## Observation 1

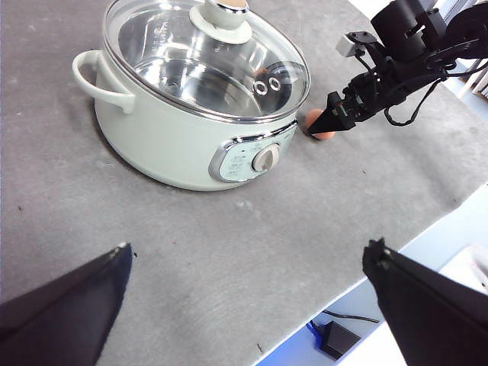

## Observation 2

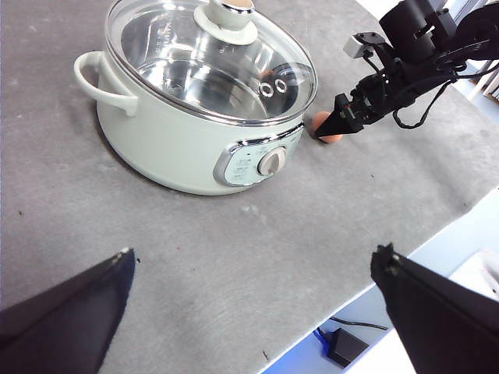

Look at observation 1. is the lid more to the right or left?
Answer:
left
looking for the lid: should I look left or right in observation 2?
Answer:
left
